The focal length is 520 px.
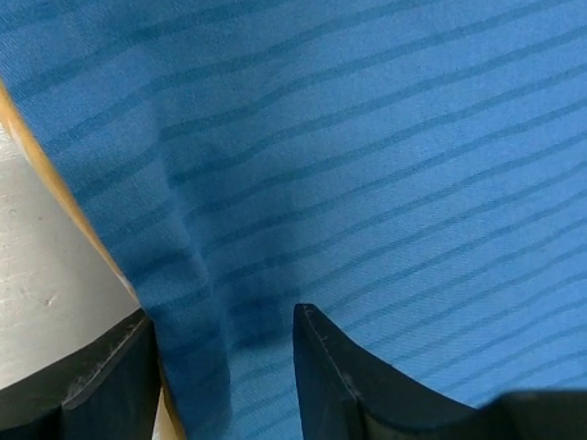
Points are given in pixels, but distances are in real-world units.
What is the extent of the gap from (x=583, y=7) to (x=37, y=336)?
0.187 meters

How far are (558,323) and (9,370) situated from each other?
0.638 feet

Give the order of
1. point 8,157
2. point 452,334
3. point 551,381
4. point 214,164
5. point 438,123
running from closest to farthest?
point 8,157, point 214,164, point 438,123, point 452,334, point 551,381

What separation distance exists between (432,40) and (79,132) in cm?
9.9

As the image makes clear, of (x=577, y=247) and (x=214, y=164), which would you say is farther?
(x=577, y=247)

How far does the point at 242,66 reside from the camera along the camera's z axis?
5.16 inches

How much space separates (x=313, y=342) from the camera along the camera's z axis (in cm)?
10.7

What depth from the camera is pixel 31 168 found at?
118 mm

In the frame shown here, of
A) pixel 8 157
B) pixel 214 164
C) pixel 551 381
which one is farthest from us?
pixel 551 381

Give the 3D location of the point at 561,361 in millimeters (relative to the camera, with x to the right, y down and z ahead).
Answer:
(107, 57, 213)

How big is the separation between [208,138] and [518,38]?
0.099 m

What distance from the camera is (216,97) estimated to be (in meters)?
0.131

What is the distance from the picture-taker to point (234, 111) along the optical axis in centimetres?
13.4

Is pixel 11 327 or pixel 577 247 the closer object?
pixel 11 327

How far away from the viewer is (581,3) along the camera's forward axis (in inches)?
6.63

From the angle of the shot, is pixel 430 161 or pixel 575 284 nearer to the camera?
pixel 430 161

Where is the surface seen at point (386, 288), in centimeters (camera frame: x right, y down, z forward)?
(3.0, 2.3, 17.1)

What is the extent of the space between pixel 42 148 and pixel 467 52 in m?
0.119

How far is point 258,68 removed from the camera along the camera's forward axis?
0.133m

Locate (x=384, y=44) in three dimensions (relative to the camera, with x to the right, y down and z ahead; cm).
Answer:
(2.4, -4.7, 14.4)

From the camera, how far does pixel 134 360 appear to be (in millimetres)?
105

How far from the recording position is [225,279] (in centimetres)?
14.7

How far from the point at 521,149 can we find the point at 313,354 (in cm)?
11.0
